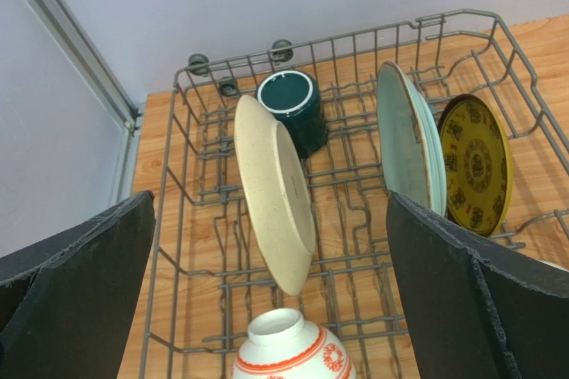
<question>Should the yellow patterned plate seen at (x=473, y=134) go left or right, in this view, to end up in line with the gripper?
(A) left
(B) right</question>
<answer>A</answer>
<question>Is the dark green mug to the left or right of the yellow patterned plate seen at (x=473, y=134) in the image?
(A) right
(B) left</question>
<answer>B</answer>
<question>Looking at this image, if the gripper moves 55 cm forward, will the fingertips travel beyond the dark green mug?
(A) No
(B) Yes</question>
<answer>B</answer>
